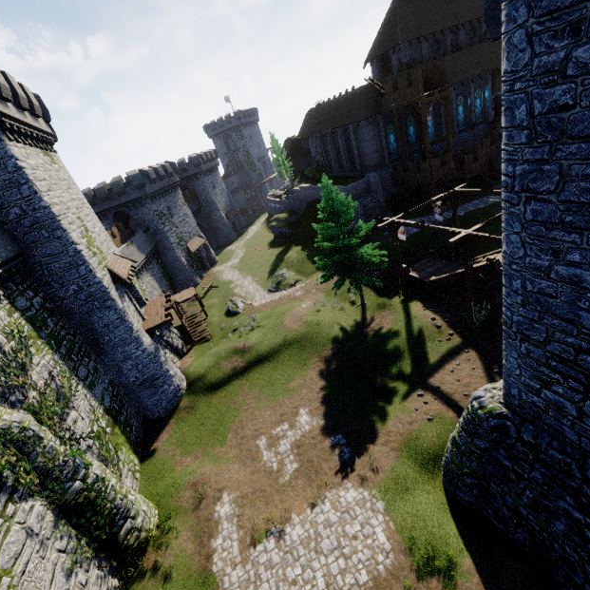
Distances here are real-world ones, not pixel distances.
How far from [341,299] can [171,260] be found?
2727 cm

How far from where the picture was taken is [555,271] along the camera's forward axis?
625 cm

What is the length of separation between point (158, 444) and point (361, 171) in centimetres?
3586

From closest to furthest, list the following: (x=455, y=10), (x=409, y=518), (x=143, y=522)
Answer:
(x=409, y=518) < (x=143, y=522) < (x=455, y=10)

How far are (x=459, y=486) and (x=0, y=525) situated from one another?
15506 millimetres

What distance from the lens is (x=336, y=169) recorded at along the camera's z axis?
43352 mm

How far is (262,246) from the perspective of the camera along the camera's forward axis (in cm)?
5331

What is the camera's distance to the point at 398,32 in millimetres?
35951

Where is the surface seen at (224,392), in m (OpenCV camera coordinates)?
(-5.40, 7.47, 23.20)

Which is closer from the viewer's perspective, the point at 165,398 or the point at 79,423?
the point at 79,423

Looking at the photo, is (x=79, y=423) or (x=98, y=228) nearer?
(x=79, y=423)

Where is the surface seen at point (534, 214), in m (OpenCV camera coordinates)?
(4.77, -1.61, 6.10)

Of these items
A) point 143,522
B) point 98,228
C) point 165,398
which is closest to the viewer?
point 143,522

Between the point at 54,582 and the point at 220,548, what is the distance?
5.93 meters

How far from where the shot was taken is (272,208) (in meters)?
63.1

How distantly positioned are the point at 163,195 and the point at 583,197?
4754cm

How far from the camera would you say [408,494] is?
13.1m

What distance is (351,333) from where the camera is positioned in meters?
23.1

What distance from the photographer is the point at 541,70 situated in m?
5.00

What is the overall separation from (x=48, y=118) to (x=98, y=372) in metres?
19.7

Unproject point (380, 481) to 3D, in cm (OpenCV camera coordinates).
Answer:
(385, 840, 1375)

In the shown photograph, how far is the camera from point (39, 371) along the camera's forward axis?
14430 millimetres

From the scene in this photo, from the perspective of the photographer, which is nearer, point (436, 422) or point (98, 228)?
point (436, 422)
